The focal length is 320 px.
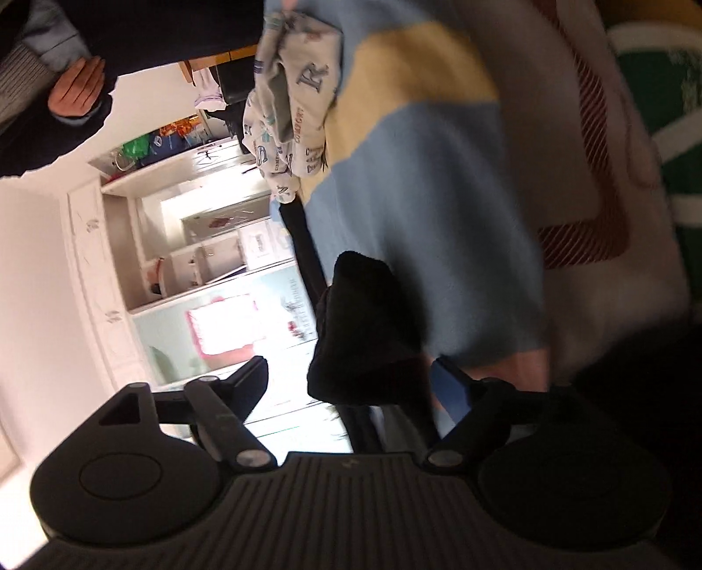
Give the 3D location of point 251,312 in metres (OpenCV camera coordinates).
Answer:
(-0.842, 0.222, 2.631)

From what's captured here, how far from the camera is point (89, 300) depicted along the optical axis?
2.294 m

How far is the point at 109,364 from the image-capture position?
2.374m

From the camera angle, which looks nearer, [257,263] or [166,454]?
[166,454]

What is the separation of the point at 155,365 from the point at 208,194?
10.096 ft

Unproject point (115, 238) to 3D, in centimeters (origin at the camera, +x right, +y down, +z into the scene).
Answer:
(-220.6, -43.6, 244.2)

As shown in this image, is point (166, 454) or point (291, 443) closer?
point (166, 454)

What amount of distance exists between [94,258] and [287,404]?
2.234 m

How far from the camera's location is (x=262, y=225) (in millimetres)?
2596

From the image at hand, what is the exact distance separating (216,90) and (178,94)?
0.786 metres

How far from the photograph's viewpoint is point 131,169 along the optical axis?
2.242 metres

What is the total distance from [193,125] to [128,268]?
4.842ft

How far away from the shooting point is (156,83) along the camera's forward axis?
146.5 centimetres

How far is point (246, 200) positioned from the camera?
4783mm

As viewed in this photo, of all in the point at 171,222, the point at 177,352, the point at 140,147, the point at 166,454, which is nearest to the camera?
the point at 166,454

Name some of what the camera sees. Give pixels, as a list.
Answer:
- letter-printed cloth (289,101)

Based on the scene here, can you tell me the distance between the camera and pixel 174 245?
155.60 inches

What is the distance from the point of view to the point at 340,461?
5.7 centimetres
